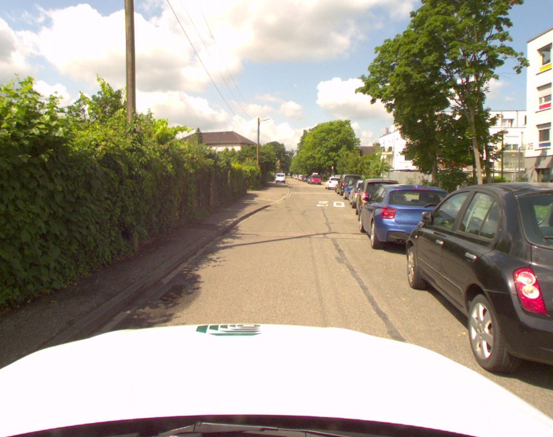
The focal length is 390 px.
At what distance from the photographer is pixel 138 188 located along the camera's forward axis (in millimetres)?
6718

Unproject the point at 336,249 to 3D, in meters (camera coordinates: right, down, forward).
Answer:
(1.21, 0.64, 8.88)

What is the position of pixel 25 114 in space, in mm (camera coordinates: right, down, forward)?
(-2901, -1168, 4075)

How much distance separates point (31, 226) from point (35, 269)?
1.85 ft

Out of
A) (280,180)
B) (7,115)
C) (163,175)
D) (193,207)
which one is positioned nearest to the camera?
(7,115)

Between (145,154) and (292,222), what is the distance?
7.37 meters

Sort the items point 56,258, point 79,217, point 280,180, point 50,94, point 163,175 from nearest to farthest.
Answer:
1. point 50,94
2. point 56,258
3. point 79,217
4. point 163,175
5. point 280,180

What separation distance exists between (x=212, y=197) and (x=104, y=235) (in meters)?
10.7

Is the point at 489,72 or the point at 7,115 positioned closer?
the point at 7,115

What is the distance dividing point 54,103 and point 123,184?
2.39 m

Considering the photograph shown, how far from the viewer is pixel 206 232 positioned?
1013 centimetres

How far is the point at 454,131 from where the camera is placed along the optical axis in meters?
24.9

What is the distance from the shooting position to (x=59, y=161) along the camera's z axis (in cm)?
470

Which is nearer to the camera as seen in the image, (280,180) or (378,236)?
(378,236)

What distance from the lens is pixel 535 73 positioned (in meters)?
31.9

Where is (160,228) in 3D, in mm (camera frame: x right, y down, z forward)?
(-2798, 226, 9124)

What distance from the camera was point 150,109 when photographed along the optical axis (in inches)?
491

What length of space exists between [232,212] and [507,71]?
21184 mm

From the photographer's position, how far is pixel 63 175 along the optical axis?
15.6 ft

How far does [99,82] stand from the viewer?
8035 millimetres

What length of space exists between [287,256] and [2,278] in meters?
5.11

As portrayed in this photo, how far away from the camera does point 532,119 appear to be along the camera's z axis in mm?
32618

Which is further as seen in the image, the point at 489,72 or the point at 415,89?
the point at 415,89
